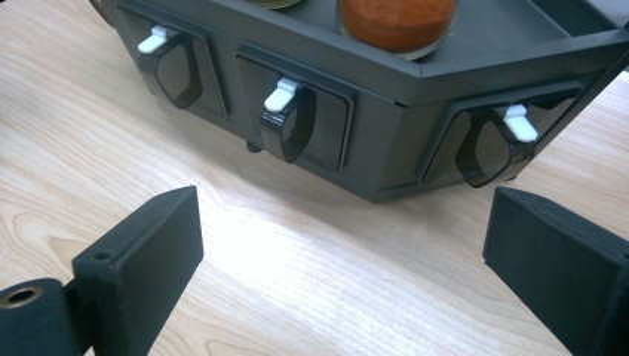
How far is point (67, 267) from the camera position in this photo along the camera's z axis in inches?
9.13

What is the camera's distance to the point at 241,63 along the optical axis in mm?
196

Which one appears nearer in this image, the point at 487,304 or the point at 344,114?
the point at 344,114

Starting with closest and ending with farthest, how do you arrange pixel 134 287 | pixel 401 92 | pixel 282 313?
1. pixel 134 287
2. pixel 401 92
3. pixel 282 313

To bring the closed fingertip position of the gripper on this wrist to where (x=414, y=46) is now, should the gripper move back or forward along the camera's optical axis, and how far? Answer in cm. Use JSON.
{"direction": "forward", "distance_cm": 4.9}

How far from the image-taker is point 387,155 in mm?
199

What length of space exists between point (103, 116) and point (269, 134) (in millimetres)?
215

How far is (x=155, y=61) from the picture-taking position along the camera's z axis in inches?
8.35

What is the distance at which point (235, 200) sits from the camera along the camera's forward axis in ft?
0.86

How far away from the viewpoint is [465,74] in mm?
151

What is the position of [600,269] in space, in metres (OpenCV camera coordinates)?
(0.054, 0.017, 0.061)

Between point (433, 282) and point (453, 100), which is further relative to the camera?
point (433, 282)

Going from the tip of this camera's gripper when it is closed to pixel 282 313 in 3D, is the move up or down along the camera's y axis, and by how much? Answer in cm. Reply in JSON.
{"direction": "down", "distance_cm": 8.5}

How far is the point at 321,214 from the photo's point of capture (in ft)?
0.85

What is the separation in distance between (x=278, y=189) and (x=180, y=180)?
8.4 cm

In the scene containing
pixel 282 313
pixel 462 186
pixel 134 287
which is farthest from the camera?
pixel 462 186

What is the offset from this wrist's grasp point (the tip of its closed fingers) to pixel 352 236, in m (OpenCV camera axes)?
(0.021, 0.038, 0.136)

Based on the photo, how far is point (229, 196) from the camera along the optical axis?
0.870 ft

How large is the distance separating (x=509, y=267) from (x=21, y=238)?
317 mm

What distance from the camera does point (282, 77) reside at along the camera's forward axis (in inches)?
7.39

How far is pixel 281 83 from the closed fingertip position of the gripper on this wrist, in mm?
100

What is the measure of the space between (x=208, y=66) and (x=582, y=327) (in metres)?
0.23

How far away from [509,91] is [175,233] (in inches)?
7.04

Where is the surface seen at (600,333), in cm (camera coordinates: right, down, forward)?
(5.5, 3.0, 6.2)

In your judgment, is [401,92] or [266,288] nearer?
[401,92]

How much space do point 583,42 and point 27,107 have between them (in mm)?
446

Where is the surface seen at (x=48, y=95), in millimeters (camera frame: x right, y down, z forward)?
(-270, -84, 325)
